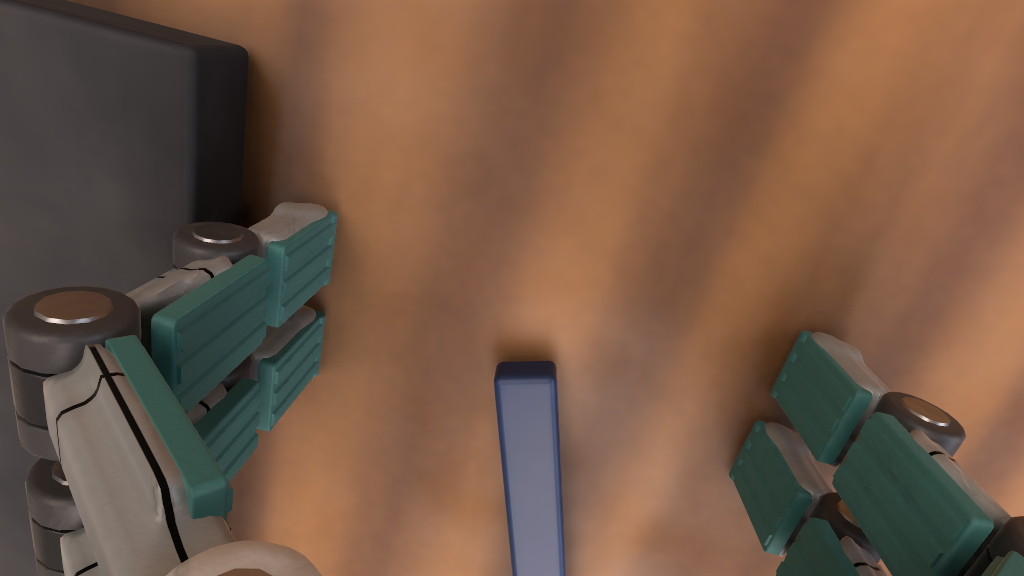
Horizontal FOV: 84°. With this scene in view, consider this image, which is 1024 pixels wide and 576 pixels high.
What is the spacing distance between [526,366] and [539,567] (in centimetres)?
6.5

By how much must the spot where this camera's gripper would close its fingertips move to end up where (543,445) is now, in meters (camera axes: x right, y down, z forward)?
(-0.001, 0.024, 0.001)

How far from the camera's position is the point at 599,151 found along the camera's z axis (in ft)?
0.42

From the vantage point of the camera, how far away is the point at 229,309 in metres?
0.10

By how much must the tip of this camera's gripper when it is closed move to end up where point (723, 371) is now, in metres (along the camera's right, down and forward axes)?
(0.046, 0.004, 0.000)

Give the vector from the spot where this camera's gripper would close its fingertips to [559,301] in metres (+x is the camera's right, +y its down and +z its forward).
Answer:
(0.003, -0.014, -0.004)

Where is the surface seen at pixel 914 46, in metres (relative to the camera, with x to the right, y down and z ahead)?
(0.082, -0.049, 0.116)

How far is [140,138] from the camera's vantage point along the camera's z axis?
0.369 feet

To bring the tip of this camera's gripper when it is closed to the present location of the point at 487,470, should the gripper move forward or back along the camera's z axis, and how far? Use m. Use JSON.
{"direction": "forward", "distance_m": 0.019}

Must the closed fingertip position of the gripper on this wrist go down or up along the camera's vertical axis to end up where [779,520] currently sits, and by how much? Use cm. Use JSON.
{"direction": "down", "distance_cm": 3.6}

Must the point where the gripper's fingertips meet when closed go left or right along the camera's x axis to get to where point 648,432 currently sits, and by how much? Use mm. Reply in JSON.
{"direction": "right", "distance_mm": 29}

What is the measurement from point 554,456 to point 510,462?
0.039ft

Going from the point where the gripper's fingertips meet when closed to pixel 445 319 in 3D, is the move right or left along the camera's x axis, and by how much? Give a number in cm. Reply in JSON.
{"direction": "left", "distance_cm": 2.7}

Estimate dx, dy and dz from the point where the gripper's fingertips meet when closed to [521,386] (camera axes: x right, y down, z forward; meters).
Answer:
(-0.007, 0.007, -0.005)

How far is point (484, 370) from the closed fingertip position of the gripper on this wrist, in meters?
0.02

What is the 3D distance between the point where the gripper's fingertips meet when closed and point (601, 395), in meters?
0.02

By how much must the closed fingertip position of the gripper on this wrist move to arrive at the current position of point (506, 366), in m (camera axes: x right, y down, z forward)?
(-0.011, 0.003, 0.000)

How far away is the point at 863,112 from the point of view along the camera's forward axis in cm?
12.1

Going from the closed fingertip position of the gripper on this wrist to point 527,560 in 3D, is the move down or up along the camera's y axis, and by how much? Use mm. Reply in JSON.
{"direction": "down", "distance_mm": 62}

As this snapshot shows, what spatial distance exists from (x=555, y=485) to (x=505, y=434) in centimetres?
2.1
